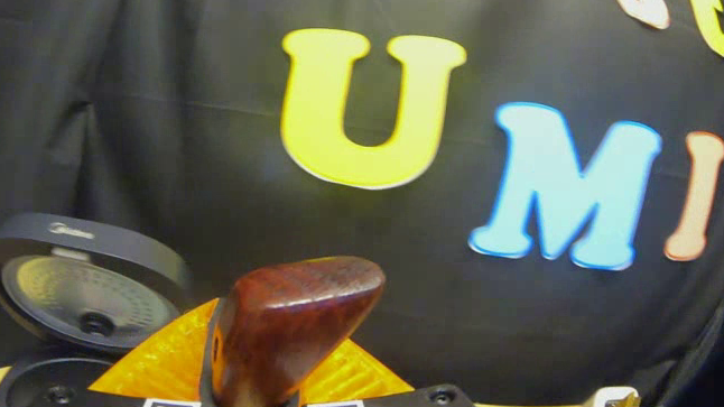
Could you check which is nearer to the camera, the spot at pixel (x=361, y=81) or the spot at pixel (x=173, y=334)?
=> the spot at pixel (x=173, y=334)
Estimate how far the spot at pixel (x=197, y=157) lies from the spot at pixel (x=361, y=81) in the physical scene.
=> approximately 387 millimetres
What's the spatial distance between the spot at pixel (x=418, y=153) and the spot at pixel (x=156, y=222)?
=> approximately 626 millimetres
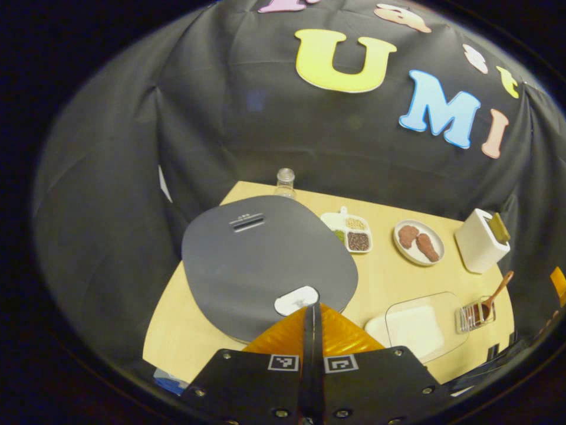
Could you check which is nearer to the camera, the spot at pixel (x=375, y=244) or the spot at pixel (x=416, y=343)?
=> the spot at pixel (x=416, y=343)
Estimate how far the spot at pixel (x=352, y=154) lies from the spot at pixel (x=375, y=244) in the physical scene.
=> approximately 386 millimetres
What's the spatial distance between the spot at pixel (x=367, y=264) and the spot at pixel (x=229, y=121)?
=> approximately 751 millimetres
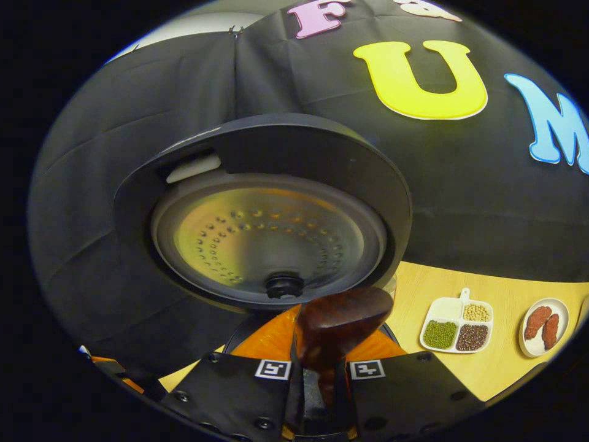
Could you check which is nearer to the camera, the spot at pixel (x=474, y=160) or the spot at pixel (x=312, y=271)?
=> the spot at pixel (x=312, y=271)
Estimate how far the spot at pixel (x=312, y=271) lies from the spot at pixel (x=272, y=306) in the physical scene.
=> approximately 82 millimetres
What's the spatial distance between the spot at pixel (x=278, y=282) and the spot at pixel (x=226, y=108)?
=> approximately 804 millimetres
